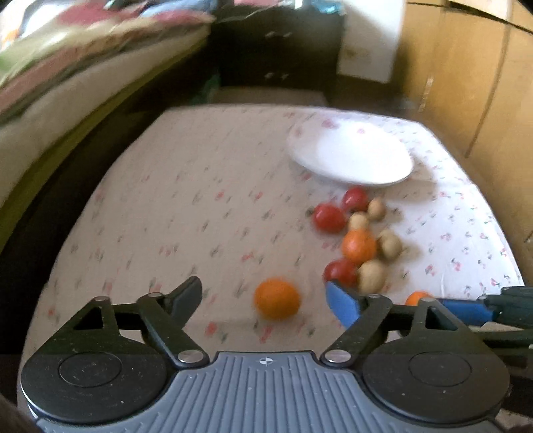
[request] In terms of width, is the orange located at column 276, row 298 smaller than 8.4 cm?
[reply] Yep
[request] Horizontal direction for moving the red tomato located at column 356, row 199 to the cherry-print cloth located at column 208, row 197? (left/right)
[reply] Left
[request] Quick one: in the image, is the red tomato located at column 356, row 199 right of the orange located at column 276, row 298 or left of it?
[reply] Right
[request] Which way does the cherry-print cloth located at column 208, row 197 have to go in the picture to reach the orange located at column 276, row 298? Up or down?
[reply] Down
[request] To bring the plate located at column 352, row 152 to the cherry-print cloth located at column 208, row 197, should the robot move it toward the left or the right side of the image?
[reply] Left
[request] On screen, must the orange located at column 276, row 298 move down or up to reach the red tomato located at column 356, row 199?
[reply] Up
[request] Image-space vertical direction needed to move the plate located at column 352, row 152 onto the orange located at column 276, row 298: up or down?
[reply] Down
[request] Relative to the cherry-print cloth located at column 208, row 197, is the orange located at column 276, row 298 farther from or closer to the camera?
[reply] Closer
